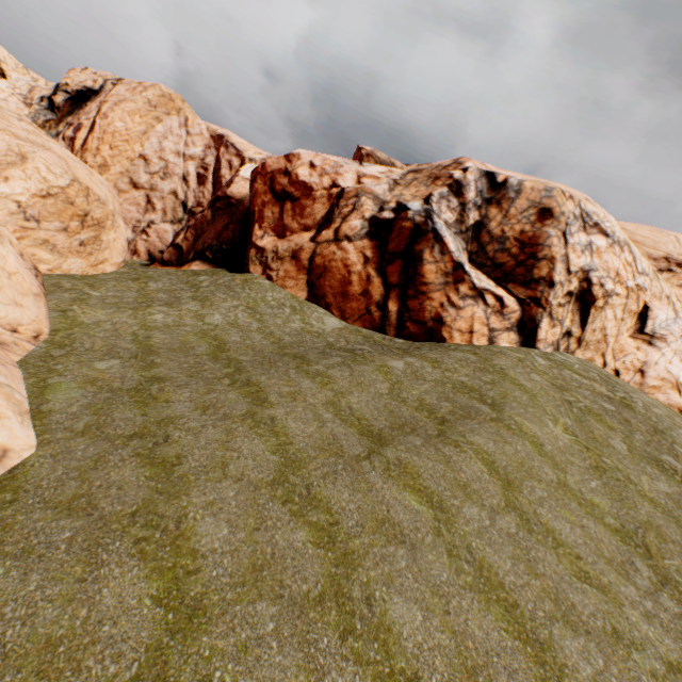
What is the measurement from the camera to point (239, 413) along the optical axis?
11.3 m

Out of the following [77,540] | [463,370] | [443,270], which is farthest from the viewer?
[443,270]

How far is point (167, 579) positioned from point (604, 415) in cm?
1958

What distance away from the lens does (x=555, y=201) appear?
75.2 feet

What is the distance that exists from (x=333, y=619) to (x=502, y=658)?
10.9 ft

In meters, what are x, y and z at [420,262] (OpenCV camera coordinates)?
(5.25, -5.18, 22.56)

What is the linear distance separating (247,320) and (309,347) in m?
4.80

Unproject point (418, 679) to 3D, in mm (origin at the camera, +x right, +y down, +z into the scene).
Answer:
(1301, 5697, 5742)

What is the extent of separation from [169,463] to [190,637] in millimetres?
4207

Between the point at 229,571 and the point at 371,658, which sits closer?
the point at 371,658

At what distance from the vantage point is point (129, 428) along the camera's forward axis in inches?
389

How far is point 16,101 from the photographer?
190 ft

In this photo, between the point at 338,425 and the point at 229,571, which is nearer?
the point at 229,571

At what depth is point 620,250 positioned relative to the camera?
24.5 meters

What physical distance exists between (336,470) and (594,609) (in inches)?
268

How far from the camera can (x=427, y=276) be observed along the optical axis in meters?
22.4

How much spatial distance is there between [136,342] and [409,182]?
71.5 ft

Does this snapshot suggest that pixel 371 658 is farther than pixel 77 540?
No

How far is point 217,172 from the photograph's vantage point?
48.9 metres

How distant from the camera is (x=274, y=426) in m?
11.1

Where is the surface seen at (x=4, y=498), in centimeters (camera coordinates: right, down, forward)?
(-704, 329, 714)

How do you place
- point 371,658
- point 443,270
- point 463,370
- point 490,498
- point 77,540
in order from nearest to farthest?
point 371,658
point 77,540
point 490,498
point 463,370
point 443,270

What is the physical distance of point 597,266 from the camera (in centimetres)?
2312
